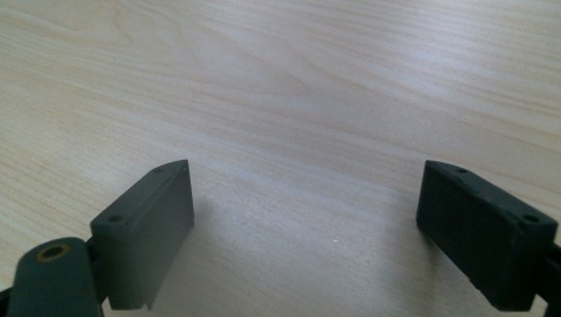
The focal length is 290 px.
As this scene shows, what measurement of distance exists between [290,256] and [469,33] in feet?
0.48

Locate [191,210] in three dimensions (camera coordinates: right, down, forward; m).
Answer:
(-0.031, 0.018, 0.100)

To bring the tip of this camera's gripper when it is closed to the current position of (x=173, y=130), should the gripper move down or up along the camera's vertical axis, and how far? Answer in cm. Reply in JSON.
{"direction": "up", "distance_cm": 1.8}

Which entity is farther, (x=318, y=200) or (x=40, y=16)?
(x=40, y=16)

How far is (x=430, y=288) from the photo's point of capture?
0.09m

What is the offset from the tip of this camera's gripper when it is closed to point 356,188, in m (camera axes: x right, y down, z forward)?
(0.020, 0.005, -0.004)

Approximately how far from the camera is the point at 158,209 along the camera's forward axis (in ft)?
0.22

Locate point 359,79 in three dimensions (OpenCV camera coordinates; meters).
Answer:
(0.037, -0.037, 0.134)

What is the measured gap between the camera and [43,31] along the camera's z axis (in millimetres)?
151

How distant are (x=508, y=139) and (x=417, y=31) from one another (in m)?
0.07

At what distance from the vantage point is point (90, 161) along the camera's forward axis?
113mm

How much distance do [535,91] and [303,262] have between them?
0.431ft

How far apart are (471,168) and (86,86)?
17.0cm

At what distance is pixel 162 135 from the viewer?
0.12m

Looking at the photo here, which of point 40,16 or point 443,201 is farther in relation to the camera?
point 40,16

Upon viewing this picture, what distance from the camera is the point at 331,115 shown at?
124mm

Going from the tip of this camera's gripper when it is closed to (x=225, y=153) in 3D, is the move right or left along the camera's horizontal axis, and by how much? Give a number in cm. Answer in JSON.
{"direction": "left", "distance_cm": 3.1}

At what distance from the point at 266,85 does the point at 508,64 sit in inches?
4.65

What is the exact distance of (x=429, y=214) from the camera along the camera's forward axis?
0.279ft

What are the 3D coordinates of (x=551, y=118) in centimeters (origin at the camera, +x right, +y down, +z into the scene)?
(11.7, -1.7, 12.3)

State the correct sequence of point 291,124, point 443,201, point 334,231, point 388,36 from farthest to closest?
point 388,36, point 291,124, point 334,231, point 443,201

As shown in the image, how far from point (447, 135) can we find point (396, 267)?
6.1 cm

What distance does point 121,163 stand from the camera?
0.371ft

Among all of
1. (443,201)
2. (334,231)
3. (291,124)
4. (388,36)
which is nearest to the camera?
(443,201)

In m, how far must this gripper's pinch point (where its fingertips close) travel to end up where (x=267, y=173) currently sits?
0.01

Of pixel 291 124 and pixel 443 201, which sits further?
pixel 291 124

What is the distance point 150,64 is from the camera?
0.14 m
